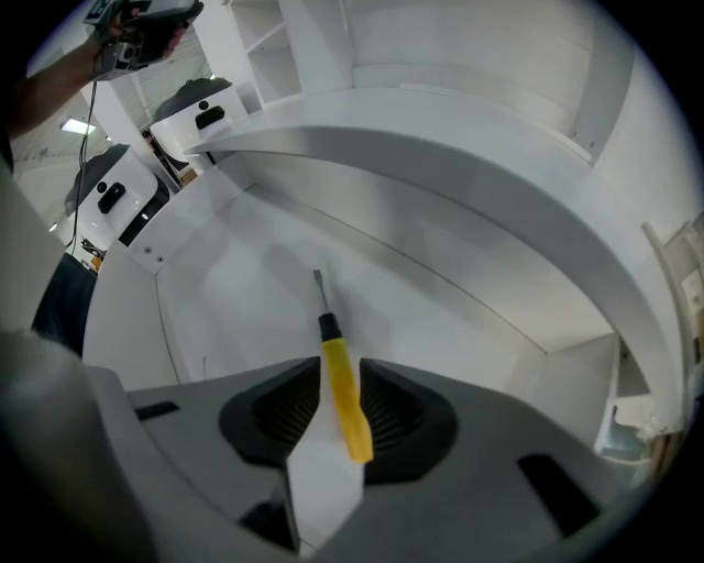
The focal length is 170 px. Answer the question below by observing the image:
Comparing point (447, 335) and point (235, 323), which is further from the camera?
point (235, 323)

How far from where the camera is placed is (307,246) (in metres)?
0.186

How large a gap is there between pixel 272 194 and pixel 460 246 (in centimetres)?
28.9

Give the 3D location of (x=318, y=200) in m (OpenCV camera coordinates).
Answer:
(-0.034, -0.099, 0.191)

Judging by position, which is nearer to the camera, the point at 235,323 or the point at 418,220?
the point at 418,220

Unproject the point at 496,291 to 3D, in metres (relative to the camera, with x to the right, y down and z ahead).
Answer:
(0.120, 0.009, 0.105)

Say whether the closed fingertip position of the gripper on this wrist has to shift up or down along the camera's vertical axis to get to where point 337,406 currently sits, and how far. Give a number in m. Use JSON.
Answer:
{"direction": "down", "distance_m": 0.040}

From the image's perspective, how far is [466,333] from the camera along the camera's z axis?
118 millimetres

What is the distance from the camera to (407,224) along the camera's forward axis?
5.04 inches

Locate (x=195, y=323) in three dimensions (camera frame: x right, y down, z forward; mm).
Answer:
(-185, 52, 159)

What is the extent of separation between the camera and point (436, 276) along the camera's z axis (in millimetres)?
144

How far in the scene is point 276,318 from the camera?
15.2 centimetres

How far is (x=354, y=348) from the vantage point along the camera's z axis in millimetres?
131

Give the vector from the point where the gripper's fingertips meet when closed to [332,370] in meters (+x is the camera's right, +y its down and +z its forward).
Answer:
(-0.003, 0.016, 0.013)

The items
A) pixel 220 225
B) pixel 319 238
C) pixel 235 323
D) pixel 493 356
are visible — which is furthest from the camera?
pixel 220 225

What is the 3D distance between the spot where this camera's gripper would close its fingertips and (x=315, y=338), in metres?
0.038

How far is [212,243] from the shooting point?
0.221m

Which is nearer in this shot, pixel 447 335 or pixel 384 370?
pixel 384 370

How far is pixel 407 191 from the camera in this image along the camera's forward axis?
0.341 feet

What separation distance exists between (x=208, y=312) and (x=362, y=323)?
0.181 meters

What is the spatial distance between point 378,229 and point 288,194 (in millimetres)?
163

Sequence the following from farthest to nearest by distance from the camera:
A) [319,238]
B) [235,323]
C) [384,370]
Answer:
[319,238] → [235,323] → [384,370]

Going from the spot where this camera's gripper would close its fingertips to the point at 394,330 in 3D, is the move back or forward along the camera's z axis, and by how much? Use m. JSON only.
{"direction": "forward", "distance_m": 0.025}

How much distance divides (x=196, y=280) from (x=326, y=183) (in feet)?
0.725

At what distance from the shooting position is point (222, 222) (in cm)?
24.3

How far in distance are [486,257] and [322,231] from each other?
0.165m

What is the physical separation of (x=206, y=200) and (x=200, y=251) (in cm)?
10.7
